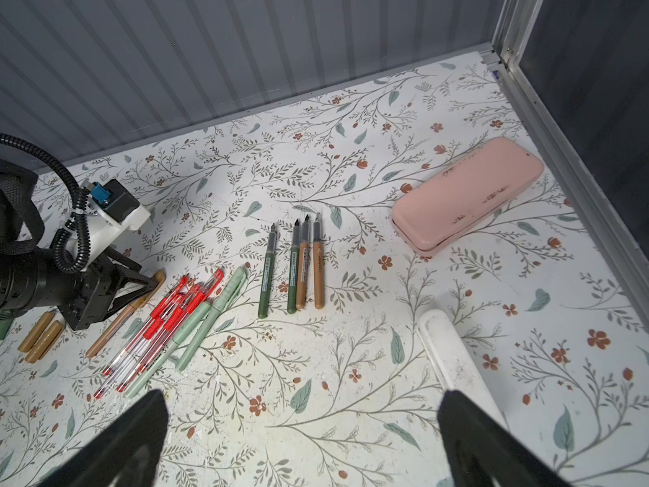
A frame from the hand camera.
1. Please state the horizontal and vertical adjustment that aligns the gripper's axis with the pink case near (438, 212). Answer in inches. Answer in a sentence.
Move the gripper 5.7 inches to the right and 0.8 inches down.
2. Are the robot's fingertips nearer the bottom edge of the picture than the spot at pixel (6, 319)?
Yes.
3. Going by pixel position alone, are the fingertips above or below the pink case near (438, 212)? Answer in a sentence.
In the photo, the fingertips are below the pink case near (438, 212).
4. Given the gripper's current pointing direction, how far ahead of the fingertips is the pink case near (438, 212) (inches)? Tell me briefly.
Around 9.4 inches to go.
